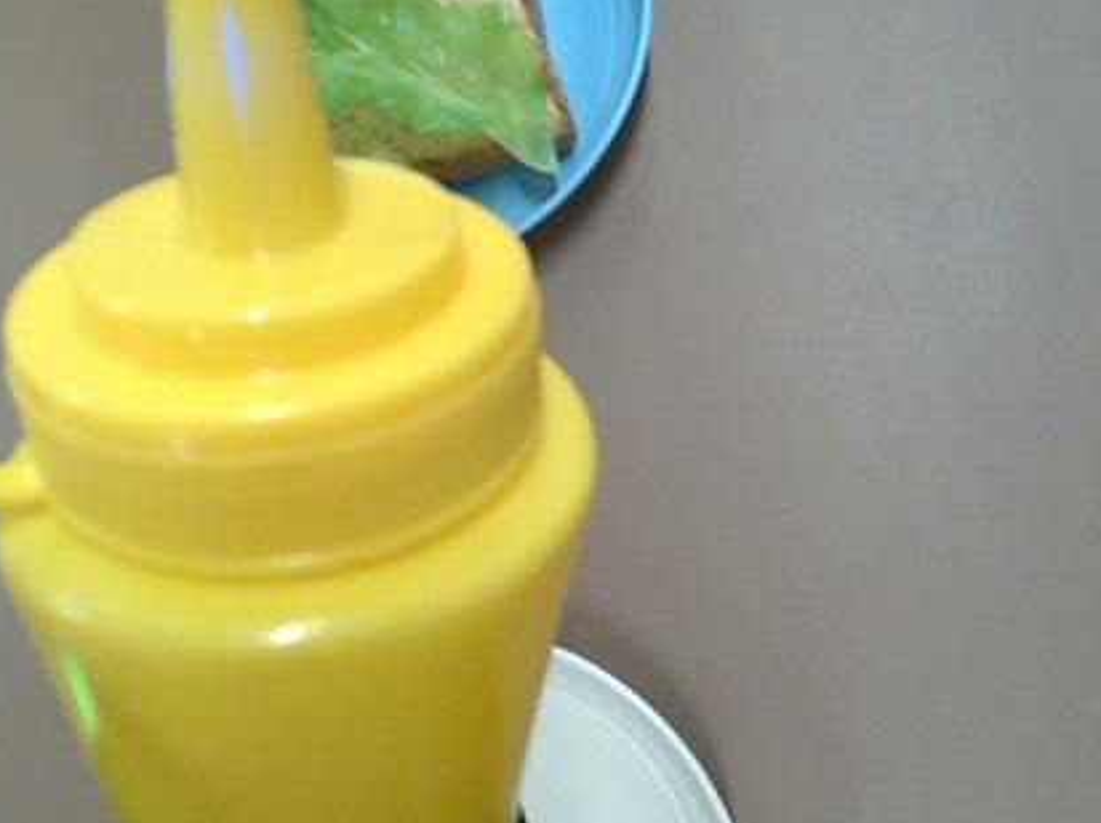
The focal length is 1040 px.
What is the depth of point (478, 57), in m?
0.370
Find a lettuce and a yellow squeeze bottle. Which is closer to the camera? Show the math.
Lettuce: at (457, 70), depth ≈ 37.2 cm
Yellow squeeze bottle: at (307, 446), depth ≈ 5.7 cm
Compare the depths: 5.7 < 37.2
Closer: yellow squeeze bottle
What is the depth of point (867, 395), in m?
0.353
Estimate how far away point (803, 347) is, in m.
0.360
